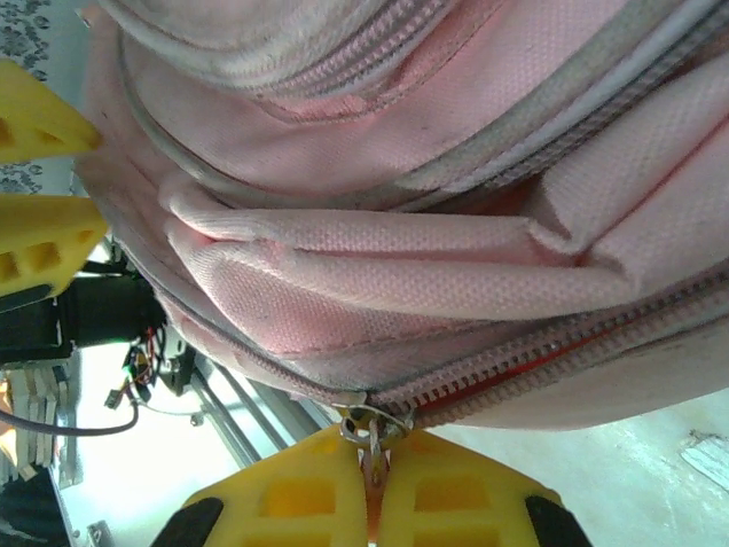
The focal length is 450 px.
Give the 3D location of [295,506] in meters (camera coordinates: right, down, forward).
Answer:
(-0.011, 0.037, 0.071)

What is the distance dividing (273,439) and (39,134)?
0.216m

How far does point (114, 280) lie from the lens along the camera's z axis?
1.294 ft

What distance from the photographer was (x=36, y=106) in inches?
5.41

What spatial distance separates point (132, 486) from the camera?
49.1 cm

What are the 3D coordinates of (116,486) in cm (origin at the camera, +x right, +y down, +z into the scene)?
(-29.8, 25.6, 53.2)

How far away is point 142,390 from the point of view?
0.438 m

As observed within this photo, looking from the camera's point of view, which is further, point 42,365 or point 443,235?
point 42,365

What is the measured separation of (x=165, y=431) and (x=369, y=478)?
40.7 cm

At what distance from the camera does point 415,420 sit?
7.8 centimetres

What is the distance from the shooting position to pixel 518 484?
66mm

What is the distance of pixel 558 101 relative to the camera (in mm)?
71

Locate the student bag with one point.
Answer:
(455, 263)

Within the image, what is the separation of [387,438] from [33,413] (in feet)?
2.435

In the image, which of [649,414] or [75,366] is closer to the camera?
[649,414]

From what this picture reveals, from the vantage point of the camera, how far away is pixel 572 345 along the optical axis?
7.1 centimetres

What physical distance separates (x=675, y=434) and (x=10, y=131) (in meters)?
0.221

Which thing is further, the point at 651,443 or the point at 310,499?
the point at 651,443
